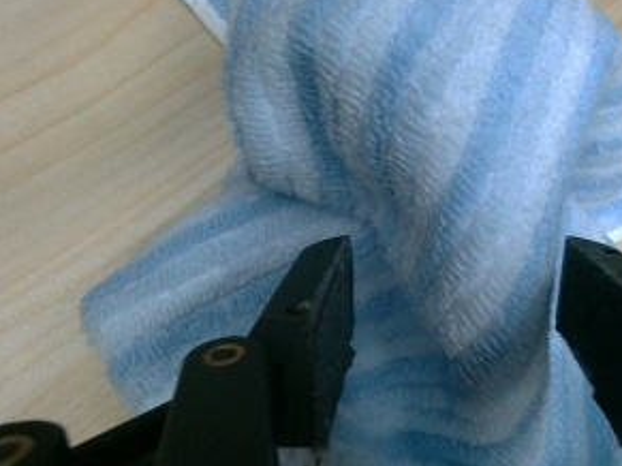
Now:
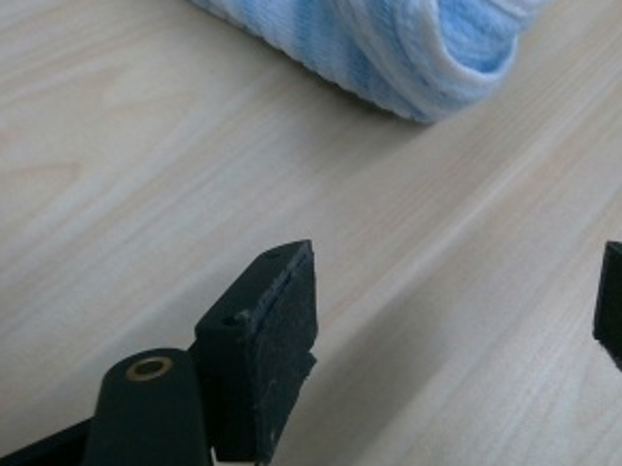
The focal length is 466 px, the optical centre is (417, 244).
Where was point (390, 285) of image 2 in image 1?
out of view
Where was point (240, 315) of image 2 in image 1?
on the gripper
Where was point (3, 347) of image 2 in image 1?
out of view
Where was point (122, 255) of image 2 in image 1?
out of view
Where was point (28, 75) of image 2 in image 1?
out of view
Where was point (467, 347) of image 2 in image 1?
out of view
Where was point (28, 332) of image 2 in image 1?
out of view
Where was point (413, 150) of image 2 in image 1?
out of view
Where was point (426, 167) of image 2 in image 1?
out of view
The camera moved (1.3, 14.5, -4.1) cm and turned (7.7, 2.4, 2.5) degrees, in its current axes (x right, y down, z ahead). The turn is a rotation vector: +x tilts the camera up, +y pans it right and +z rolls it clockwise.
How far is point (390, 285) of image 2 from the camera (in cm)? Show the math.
In image 1: out of view, so can't triangulate
Depth by eye ≈ 15.2 cm
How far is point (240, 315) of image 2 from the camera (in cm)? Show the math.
In image 1: it moves with the camera, so can't triangulate
Depth by eye ≈ 7.1 cm
